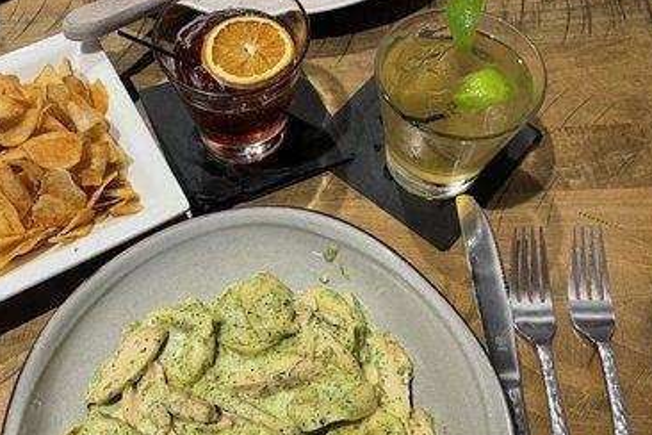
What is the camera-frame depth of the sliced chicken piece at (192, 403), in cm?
33.0
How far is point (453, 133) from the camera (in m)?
0.400
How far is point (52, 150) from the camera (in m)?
0.398
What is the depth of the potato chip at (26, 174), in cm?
39.3
